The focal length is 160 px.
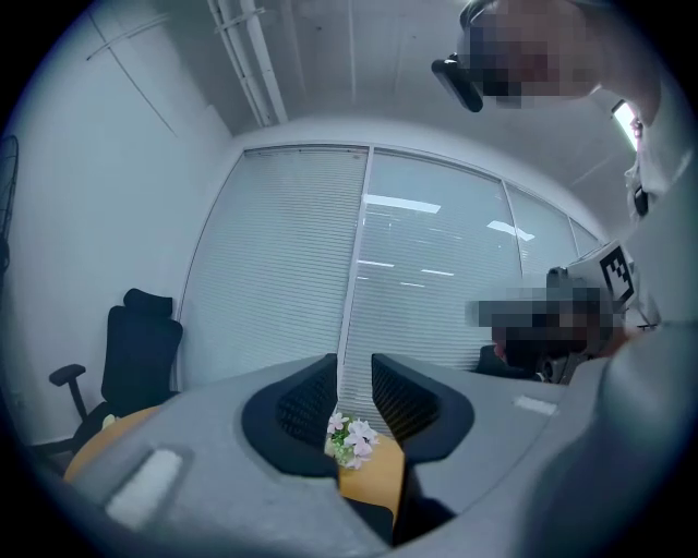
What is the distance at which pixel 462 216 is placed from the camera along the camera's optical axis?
89.4cm

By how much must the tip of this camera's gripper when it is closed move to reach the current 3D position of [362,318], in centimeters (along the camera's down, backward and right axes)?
(15.3, -67.3, 5.0)

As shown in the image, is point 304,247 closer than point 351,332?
No

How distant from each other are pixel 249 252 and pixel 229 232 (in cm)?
23.8

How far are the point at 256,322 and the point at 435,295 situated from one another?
952mm

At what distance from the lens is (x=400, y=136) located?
1.05 metres

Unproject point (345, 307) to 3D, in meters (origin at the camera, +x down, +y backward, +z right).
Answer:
(0.153, -0.789, -0.026)

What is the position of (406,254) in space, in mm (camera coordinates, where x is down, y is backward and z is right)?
(-118, -848, 296)

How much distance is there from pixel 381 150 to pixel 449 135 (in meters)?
0.75

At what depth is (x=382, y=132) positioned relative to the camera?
1.06 m

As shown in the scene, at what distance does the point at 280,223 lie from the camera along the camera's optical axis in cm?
91.5

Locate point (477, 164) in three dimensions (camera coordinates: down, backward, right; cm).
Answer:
(-92.2, -99.0, 103.3)

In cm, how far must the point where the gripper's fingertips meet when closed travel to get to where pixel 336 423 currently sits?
52.4

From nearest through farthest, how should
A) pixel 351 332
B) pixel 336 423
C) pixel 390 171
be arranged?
pixel 336 423
pixel 351 332
pixel 390 171

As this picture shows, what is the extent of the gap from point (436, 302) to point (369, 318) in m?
0.36

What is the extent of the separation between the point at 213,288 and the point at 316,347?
0.73 m

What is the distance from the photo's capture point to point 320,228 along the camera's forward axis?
901 millimetres

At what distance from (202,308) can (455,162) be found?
6.642 ft

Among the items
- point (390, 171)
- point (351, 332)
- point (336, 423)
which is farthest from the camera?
point (390, 171)

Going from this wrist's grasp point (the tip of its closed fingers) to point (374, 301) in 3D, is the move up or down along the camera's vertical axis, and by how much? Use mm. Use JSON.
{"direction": "down", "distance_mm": 69}

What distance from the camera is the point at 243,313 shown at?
0.80 m

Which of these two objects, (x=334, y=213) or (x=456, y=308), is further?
(x=334, y=213)

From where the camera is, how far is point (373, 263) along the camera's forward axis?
2.761ft

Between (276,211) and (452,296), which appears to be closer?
(452,296)

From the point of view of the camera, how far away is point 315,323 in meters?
0.79

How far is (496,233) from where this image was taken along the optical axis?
2.837 ft

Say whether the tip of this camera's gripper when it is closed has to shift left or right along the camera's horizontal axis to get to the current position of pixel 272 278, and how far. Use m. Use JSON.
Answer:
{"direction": "left", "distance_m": 0.434}
